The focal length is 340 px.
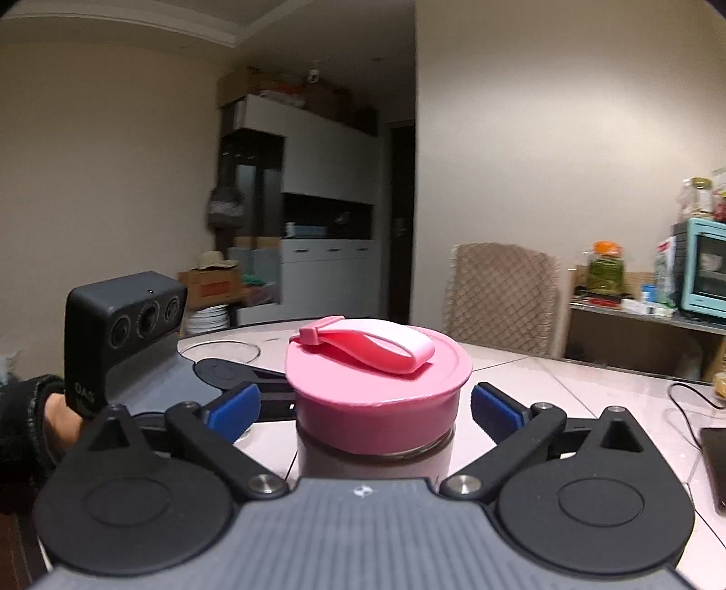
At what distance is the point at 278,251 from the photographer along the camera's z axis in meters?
2.370

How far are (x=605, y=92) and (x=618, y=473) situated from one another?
4.955 ft

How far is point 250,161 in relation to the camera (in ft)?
7.617

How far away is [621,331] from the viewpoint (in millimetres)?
940

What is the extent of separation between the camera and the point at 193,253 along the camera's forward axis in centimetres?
214.9

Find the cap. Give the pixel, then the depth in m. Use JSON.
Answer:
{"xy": [379, 386], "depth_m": 0.131}

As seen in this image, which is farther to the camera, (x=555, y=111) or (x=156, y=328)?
(x=555, y=111)

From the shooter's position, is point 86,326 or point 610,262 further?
point 610,262

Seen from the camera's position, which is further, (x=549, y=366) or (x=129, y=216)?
(x=129, y=216)

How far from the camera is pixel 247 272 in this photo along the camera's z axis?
8.119 ft

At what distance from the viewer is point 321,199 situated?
284.5 cm

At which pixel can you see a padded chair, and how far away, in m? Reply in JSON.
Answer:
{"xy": [501, 297], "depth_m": 1.175}

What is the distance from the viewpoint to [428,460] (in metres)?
0.135

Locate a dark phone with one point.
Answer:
(714,462)

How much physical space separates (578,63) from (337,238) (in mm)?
2270

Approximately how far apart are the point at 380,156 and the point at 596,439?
10.997 ft

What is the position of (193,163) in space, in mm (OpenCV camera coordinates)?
(-1215, -1006, 2004)

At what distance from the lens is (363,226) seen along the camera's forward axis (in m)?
3.210

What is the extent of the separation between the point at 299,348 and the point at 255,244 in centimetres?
252.0

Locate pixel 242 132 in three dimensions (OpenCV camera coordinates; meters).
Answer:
(-0.858, -1.208, 2.010)
